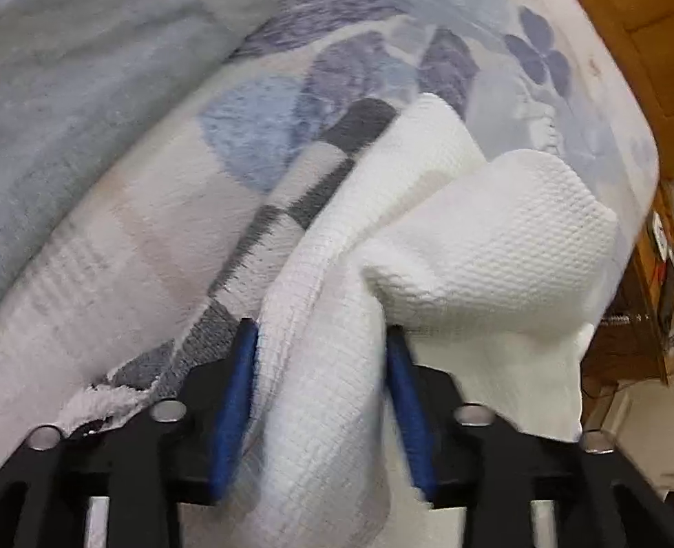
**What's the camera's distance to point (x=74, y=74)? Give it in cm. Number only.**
19.3

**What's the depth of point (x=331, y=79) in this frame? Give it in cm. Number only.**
29.3

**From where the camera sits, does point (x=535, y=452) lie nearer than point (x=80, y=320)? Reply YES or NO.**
YES

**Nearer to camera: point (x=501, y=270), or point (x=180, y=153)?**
point (x=501, y=270)

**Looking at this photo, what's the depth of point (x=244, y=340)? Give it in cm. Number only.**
10.6

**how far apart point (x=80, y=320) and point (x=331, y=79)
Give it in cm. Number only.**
24.0

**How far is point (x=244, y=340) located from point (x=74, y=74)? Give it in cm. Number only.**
20.7

